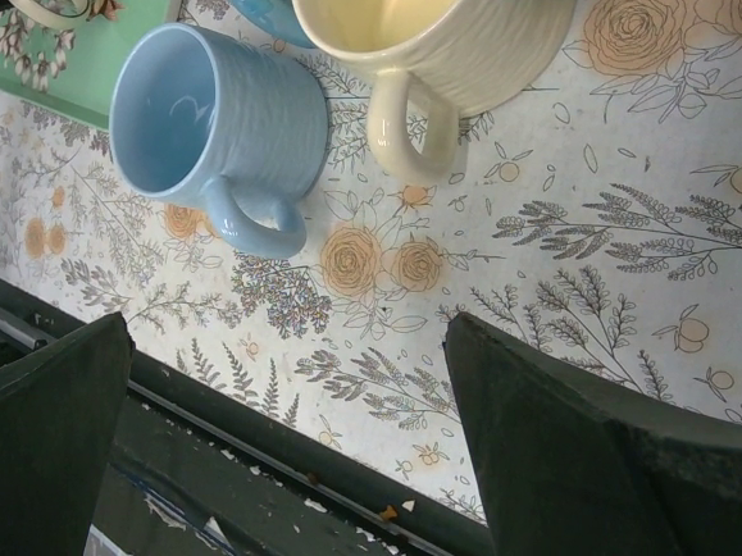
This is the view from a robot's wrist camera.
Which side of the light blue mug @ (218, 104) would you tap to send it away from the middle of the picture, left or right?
Right
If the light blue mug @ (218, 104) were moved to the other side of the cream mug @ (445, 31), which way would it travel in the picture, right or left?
Right
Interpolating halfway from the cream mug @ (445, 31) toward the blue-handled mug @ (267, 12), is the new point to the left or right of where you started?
Left
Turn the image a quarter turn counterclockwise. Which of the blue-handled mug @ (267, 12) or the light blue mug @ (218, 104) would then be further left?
The blue-handled mug
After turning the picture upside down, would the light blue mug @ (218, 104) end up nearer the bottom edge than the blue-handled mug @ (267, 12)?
No
